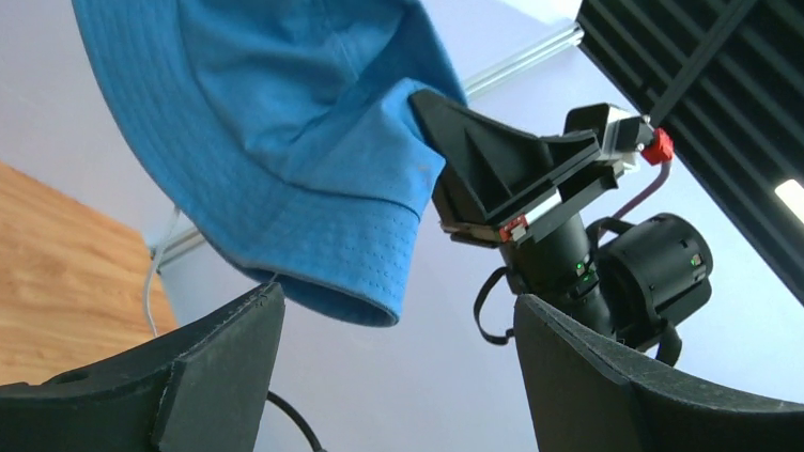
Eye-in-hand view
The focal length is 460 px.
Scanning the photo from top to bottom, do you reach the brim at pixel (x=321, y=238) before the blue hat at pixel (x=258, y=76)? no
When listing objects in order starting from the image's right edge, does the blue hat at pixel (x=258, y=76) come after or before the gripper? after
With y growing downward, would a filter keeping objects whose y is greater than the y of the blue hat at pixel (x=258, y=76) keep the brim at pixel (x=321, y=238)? yes
